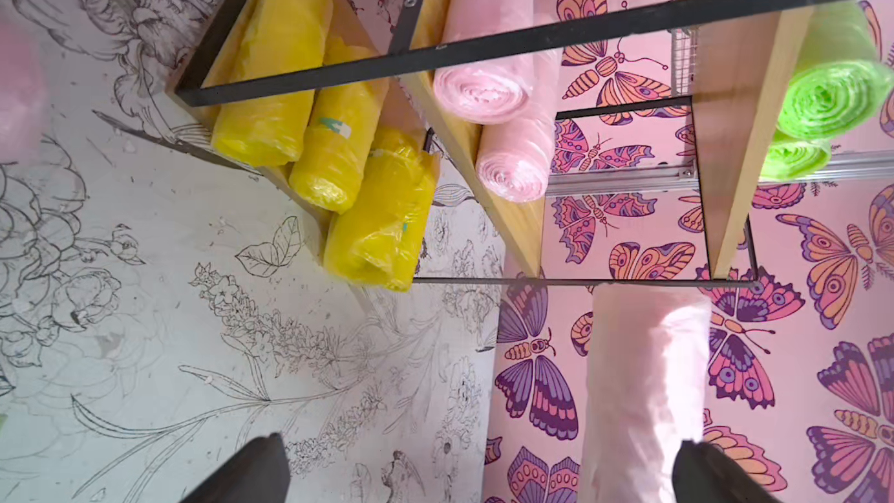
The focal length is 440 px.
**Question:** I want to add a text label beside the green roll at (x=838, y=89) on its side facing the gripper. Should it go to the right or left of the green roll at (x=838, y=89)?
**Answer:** left

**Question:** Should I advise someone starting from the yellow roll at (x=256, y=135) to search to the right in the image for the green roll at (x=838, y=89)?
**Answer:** yes

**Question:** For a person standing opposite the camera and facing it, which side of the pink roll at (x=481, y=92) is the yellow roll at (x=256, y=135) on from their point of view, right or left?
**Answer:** right

